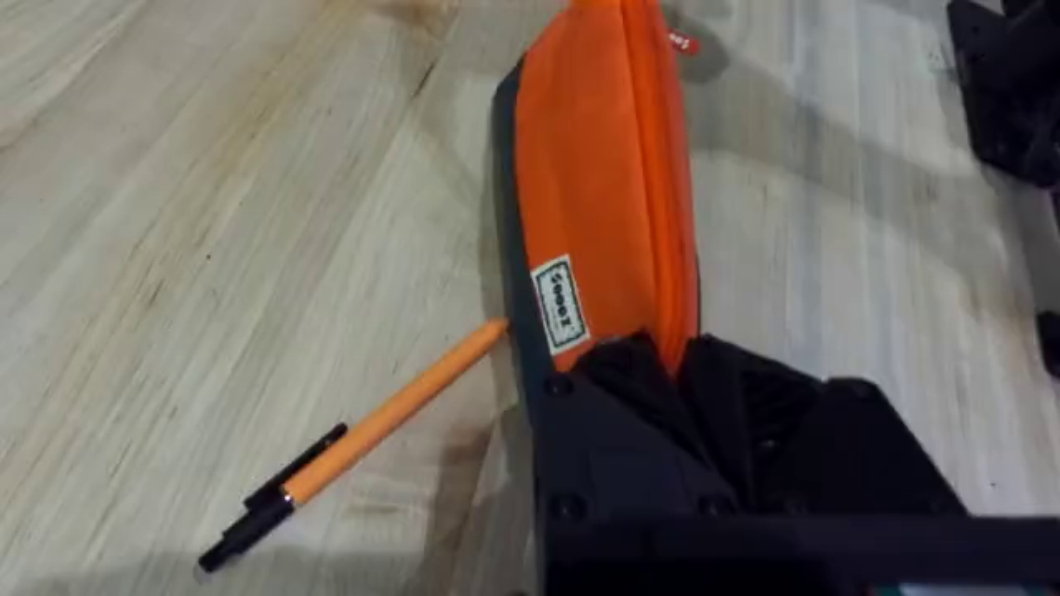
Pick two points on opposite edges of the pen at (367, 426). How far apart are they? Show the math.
True size ~ 14.3 cm
Opposite edges: (199, 561), (502, 319)
Apparent size = sqrt((502 - 199)**2 + (561 - 319)**2) = 388 px
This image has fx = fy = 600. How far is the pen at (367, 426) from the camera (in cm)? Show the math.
Distance = focal length * true size / apparent size = 600 * 14.3 / 388 = 22.1 cm
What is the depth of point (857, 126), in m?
0.422
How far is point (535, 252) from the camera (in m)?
0.246
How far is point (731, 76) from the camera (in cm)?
40.6
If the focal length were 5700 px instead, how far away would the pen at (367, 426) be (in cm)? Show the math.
Distance = focal length * true size / apparent size = 5700 * 14.3 / 388 = 210.1 cm
